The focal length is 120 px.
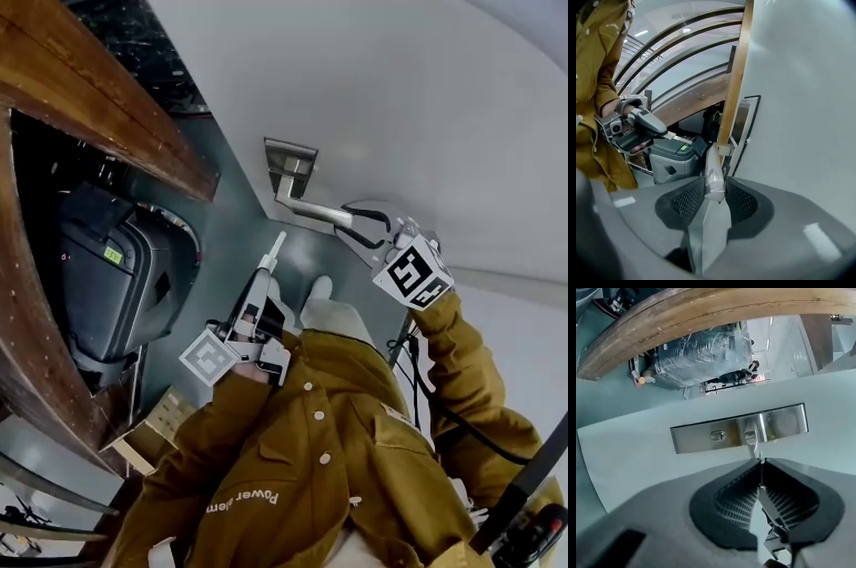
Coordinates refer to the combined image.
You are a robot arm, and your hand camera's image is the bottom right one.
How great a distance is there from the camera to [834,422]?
208 millimetres

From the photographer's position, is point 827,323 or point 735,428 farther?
point 827,323

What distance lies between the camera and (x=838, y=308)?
0.574 ft

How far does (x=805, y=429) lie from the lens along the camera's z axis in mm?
230

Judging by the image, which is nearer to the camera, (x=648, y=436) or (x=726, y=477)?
(x=726, y=477)

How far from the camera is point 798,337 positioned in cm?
171.5

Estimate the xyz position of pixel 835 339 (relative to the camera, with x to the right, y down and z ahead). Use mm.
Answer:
(2947, -2199, 1586)

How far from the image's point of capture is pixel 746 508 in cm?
10.0

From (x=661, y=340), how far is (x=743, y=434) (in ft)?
1.783

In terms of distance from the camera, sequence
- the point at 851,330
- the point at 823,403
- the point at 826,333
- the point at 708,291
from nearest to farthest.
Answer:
1. the point at 823,403
2. the point at 708,291
3. the point at 826,333
4. the point at 851,330

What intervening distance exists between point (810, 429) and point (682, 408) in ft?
1.041

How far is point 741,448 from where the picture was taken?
0.291m

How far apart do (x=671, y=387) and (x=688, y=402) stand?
1386 millimetres

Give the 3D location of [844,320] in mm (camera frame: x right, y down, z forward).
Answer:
(2573, -2242, 985)

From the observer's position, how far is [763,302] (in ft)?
0.863

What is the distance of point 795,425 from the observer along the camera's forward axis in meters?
0.233

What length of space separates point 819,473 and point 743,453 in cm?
23.0
